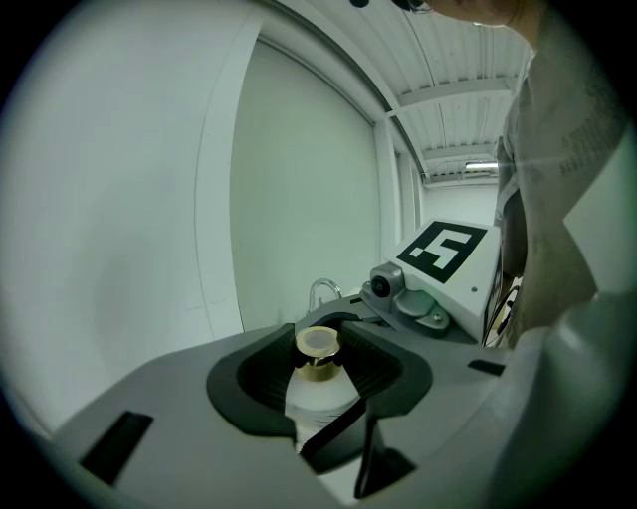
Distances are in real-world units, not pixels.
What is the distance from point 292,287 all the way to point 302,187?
542mm

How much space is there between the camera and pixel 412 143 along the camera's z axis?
6.475 feet

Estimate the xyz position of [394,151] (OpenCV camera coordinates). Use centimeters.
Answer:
(127.6, -173.5, 210.3)

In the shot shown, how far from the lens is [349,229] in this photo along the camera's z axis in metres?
1.14

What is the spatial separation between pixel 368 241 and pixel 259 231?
1.07 meters

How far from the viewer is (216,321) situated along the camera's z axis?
371mm

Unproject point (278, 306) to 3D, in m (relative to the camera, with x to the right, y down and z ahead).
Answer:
(-0.199, 0.258, 0.690)

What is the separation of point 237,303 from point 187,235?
9.62 inches

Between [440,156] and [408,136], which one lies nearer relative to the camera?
[408,136]

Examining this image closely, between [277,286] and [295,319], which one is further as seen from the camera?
[295,319]

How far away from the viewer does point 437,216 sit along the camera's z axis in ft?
12.09

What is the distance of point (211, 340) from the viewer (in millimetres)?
356

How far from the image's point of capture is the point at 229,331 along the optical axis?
0.40 meters

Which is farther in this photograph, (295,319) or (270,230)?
(295,319)

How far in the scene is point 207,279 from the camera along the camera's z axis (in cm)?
35.5

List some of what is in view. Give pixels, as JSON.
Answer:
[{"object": "tan cap", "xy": [318, 345]}]

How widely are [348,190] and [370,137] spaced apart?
1.00 meters

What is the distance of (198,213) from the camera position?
0.33m
